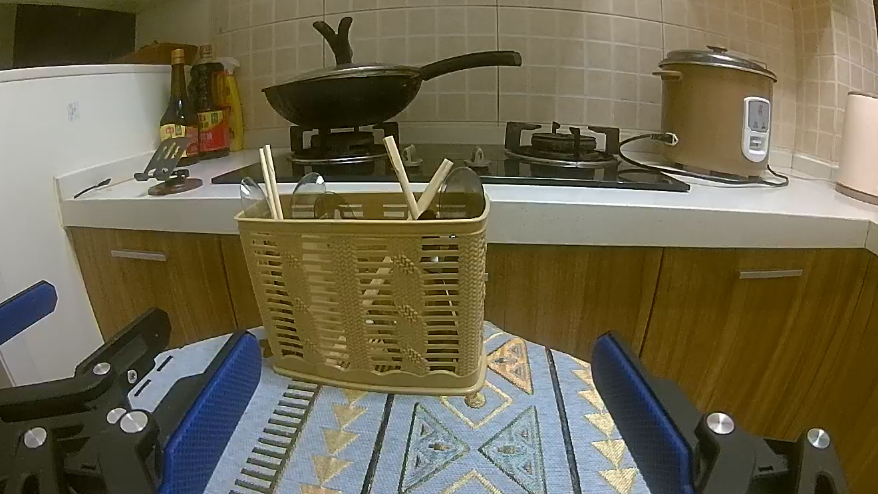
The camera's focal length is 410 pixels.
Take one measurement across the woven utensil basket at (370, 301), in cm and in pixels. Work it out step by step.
True size ~ 16.2 cm
Opposite edges: (358, 387), (363, 193)
Size in the image = sqrt((363 - 358)**2 + (387 - 193)**2) = 194 px
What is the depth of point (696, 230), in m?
0.43
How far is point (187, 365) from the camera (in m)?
0.34
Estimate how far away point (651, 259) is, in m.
0.47
